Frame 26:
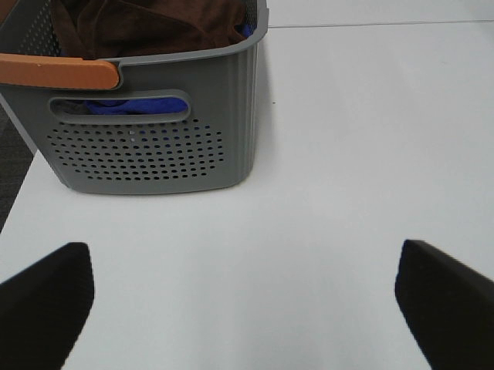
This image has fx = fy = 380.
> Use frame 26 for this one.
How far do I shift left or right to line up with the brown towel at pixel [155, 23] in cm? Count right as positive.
-10.2
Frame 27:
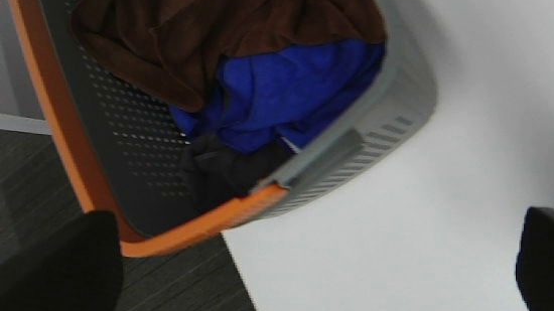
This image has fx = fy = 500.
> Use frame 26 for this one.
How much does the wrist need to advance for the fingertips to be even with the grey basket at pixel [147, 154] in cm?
26.7
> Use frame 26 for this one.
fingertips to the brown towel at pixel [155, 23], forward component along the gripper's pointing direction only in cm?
38.9
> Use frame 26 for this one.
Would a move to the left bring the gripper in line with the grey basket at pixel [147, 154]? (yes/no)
yes
